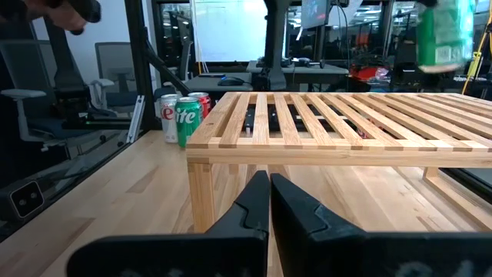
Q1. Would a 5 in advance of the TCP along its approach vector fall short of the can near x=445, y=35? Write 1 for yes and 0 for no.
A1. 1

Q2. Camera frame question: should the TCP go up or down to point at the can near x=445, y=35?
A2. Up, in its own frame.

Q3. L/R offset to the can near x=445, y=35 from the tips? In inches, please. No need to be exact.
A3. 10 in right, approximately.

